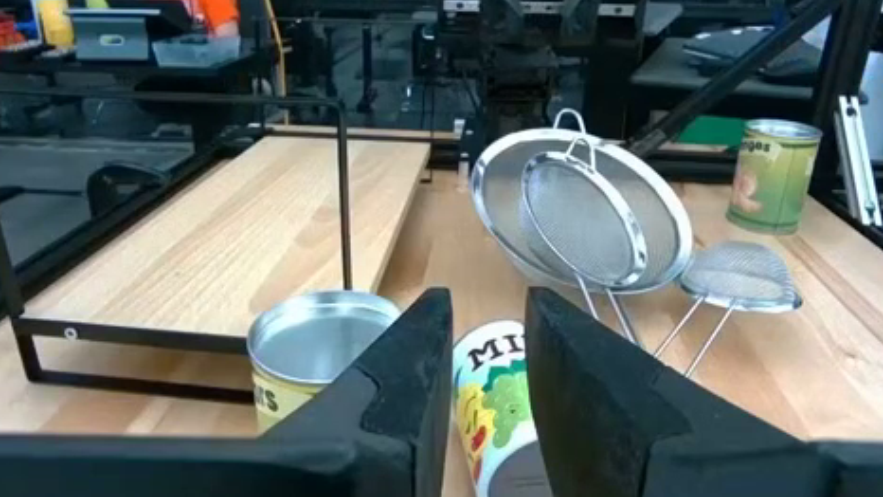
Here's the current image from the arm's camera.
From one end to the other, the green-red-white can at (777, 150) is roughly 106 millimeters.
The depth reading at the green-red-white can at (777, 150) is 570 millimeters.
